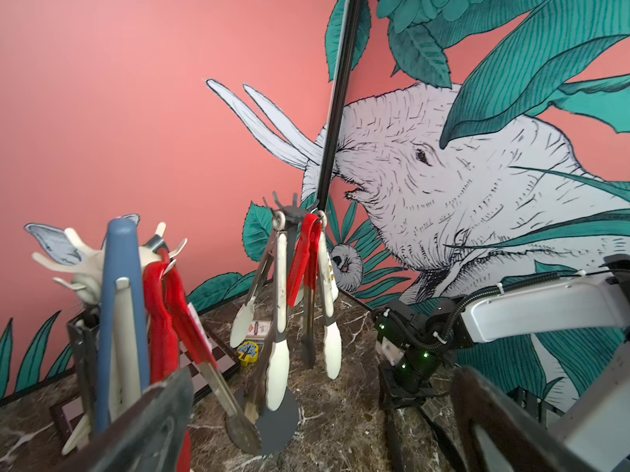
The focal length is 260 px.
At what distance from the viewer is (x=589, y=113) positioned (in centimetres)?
50.6

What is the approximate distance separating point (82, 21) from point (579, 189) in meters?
0.950

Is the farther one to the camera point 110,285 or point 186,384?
point 110,285

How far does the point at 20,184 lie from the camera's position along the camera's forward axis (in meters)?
0.423

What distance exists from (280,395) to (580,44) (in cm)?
79.4

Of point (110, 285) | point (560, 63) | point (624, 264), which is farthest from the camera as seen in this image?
point (560, 63)

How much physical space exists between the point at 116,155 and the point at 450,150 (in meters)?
0.757

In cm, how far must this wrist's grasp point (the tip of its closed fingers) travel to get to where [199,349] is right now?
20.0

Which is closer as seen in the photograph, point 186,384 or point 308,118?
point 186,384

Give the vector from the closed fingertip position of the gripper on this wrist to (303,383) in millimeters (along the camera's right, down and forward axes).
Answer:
(-26, 264, 511)

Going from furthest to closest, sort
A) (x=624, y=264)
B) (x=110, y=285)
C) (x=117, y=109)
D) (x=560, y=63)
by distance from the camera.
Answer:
(x=560, y=63)
(x=117, y=109)
(x=624, y=264)
(x=110, y=285)

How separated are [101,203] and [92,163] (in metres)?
0.072

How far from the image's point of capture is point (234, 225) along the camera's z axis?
77.6 centimetres

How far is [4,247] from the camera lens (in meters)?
0.435

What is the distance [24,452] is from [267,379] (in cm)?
41.7

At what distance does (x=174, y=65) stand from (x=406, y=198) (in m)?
0.655

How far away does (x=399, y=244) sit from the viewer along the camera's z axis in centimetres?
84.2

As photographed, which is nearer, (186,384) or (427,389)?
(186,384)

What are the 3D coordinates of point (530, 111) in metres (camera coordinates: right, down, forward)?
(0.469, -0.254, 0.561)

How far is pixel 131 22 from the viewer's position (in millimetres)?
452

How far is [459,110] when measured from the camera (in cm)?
65.0

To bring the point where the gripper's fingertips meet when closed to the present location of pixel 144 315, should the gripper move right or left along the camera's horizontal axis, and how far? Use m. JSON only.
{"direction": "left", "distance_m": 0.128}

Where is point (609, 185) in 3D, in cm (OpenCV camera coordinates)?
(58.2, -9.3, 51.0)

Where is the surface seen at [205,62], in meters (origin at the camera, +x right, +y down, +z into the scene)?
(-0.235, -0.349, 0.562)

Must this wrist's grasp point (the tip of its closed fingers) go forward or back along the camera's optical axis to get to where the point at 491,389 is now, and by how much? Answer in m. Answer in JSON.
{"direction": "back", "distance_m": 0.018}

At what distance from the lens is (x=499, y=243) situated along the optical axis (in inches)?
25.84

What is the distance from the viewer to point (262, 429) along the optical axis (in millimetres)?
507
